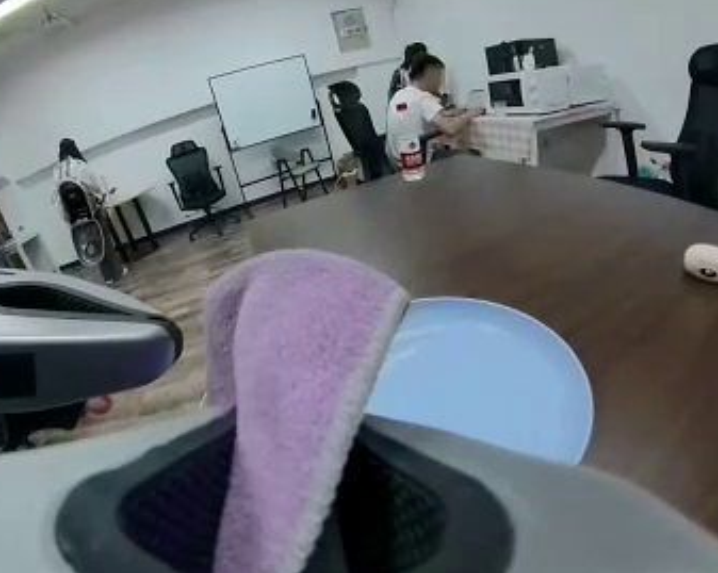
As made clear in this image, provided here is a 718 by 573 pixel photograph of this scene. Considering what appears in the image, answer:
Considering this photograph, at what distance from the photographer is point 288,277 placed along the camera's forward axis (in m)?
0.103

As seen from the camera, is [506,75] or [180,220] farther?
[180,220]

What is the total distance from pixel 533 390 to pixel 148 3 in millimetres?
5074

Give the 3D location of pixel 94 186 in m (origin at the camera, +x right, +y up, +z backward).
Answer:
(-2.906, 1.088, -2.709)

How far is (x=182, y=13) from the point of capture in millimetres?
2804

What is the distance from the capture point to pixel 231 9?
9.923 ft

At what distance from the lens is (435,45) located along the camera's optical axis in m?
3.540

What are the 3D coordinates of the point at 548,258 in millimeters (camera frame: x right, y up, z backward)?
(288, 36, -476)

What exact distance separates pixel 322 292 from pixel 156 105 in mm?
4507

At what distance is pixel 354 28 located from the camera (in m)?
3.726

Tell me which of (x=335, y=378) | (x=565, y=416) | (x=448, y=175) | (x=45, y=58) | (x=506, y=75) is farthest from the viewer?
(x=45, y=58)

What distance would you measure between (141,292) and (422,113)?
2.800 m

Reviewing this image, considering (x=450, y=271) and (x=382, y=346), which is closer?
(x=382, y=346)

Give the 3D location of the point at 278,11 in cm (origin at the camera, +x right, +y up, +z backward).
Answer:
(-88.8, 359.6, -326.3)

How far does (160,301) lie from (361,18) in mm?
4497

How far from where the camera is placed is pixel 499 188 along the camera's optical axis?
2.524ft

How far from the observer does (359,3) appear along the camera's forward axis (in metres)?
3.606

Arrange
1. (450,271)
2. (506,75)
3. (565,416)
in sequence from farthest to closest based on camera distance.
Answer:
(506,75)
(450,271)
(565,416)

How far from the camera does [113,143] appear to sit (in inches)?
120.90

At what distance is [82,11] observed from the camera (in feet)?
7.201

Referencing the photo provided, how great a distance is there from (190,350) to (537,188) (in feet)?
6.103

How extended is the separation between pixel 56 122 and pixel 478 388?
5048 mm

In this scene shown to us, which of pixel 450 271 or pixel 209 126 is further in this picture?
pixel 209 126
